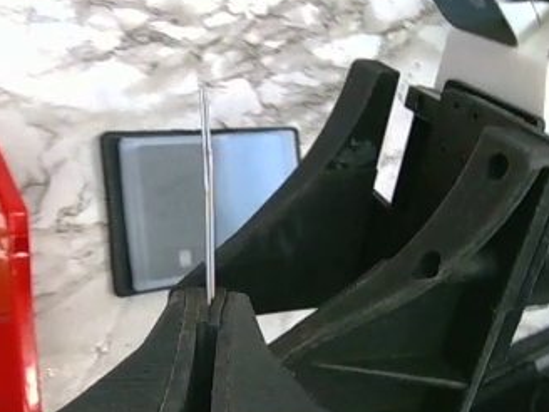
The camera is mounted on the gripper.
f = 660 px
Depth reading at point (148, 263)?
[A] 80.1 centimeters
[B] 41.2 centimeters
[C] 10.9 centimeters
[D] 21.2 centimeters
[B]
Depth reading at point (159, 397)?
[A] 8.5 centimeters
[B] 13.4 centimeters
[A]
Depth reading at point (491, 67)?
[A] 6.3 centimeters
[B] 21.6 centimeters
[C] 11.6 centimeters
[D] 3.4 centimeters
[B]
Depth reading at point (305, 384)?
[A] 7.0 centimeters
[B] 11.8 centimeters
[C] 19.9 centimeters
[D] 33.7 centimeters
[C]
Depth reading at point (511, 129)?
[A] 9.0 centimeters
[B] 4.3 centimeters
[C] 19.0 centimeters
[C]
